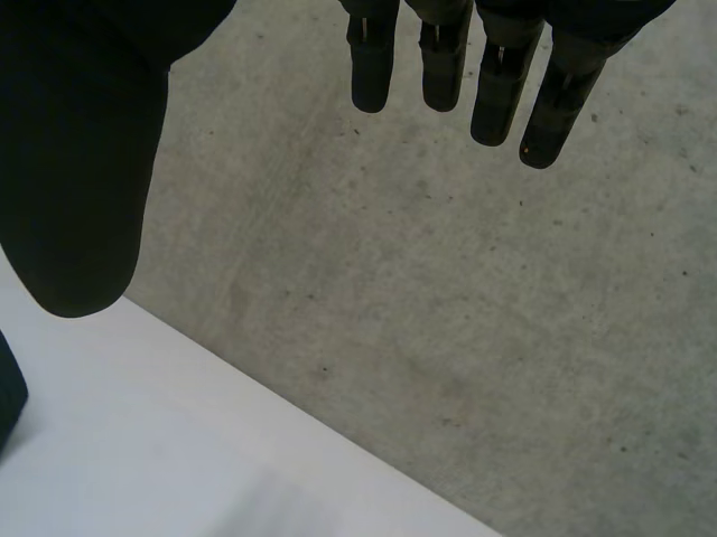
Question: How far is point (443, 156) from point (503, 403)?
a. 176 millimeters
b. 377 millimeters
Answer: b.

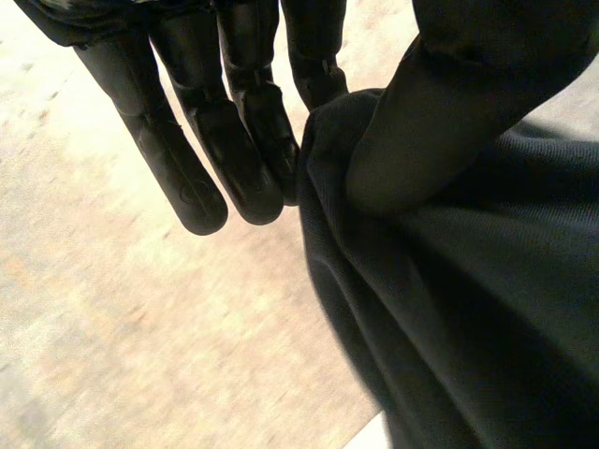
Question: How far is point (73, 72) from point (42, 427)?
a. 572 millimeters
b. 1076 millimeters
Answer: a.

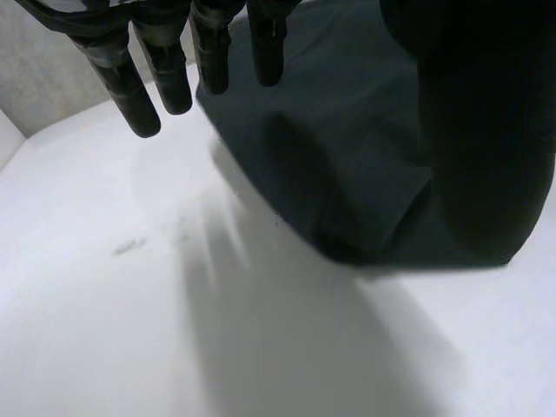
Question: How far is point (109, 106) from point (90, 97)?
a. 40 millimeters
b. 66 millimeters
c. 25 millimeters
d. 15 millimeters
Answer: b.

